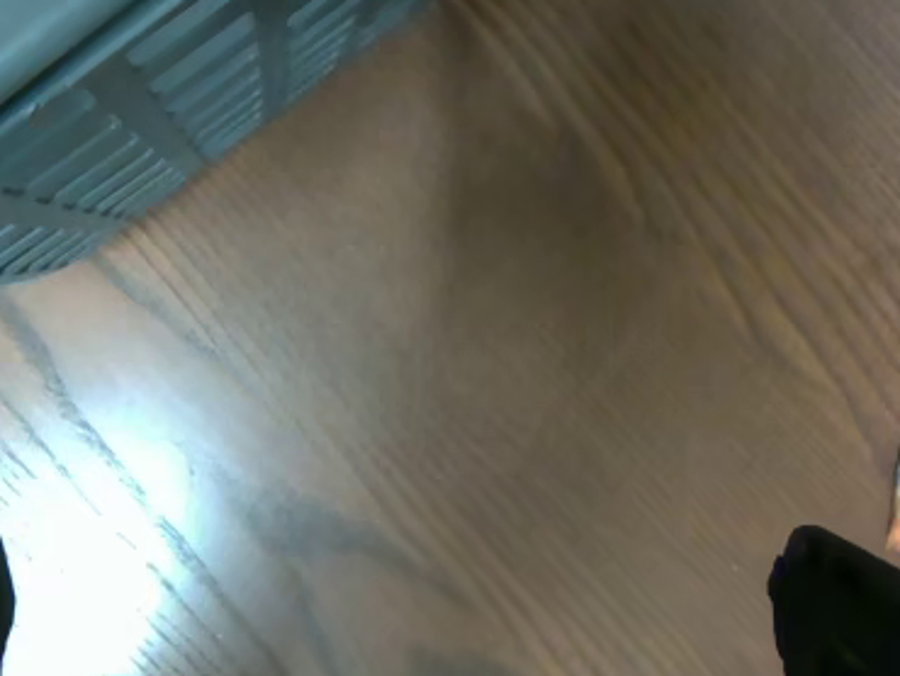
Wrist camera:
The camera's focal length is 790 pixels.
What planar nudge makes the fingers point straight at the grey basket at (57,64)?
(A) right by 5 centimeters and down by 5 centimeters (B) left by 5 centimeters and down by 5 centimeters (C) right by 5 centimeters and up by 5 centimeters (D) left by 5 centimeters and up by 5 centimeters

D

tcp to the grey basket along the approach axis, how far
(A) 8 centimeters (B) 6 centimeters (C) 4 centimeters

B

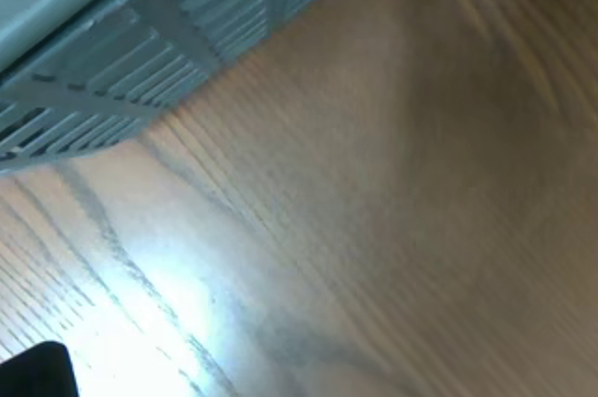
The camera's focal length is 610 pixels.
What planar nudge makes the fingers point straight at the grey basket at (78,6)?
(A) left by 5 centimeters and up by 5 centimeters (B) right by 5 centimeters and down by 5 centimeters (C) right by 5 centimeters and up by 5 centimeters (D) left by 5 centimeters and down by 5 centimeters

A

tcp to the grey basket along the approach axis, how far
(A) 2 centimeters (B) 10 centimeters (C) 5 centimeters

C

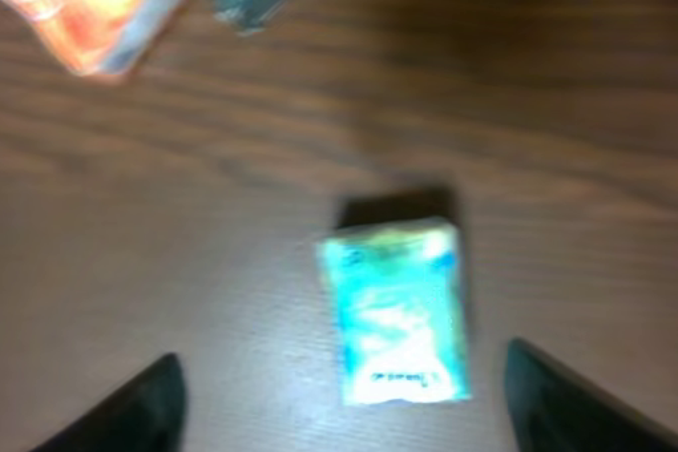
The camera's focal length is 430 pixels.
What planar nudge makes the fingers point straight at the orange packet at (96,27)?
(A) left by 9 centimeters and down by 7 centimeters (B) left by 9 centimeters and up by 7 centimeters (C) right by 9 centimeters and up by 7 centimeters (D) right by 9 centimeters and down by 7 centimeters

B

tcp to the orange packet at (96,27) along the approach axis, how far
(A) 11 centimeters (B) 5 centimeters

A

